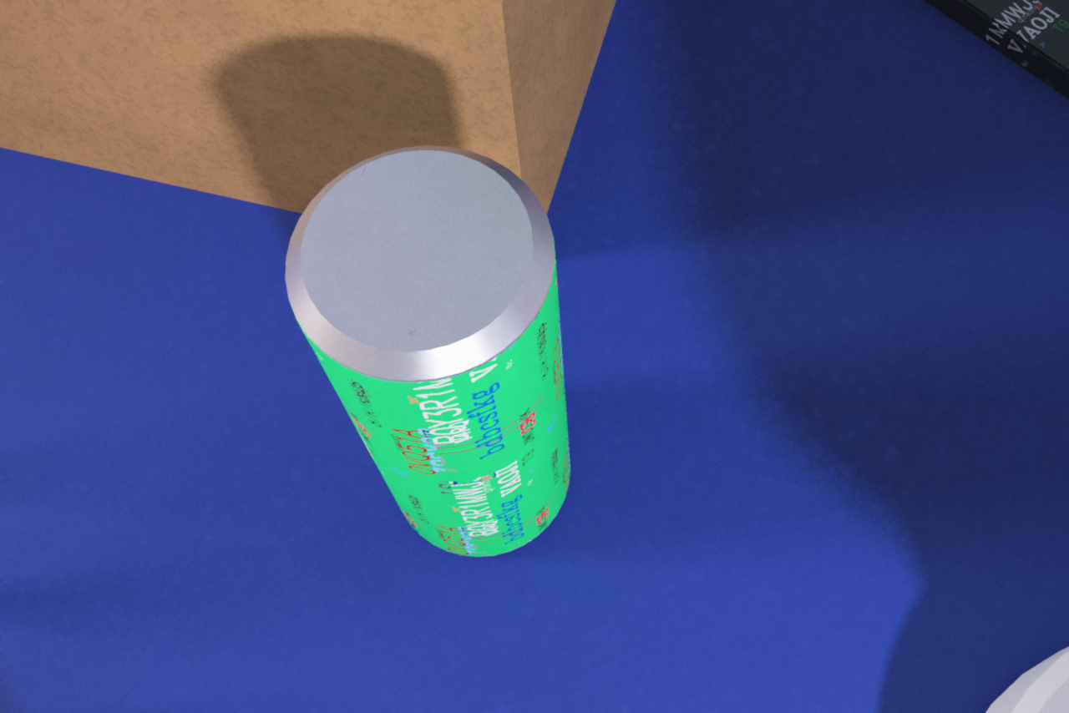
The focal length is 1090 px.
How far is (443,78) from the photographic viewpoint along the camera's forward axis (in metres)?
0.284

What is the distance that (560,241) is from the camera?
0.364 m

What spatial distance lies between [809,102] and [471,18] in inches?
6.54

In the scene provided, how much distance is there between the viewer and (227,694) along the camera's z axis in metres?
0.307

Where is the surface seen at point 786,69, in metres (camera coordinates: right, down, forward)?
(0.090, -0.103, 0.390)

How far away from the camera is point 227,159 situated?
0.356m

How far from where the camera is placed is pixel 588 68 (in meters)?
0.384

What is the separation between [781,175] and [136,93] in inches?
8.27

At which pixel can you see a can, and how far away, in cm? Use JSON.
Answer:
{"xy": [442, 339], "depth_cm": 20.1}

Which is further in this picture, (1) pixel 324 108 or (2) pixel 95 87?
(2) pixel 95 87

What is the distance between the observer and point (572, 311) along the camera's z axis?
353 millimetres

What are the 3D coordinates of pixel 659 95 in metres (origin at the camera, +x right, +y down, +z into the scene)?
(0.044, -0.093, 0.388)

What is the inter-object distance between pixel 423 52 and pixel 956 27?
8.63 inches

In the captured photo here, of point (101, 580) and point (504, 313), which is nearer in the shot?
point (504, 313)

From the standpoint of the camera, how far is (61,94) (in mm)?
348

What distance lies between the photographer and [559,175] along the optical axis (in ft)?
1.231

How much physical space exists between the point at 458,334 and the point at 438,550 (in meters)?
0.136

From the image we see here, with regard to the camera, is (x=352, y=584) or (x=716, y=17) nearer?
(x=352, y=584)
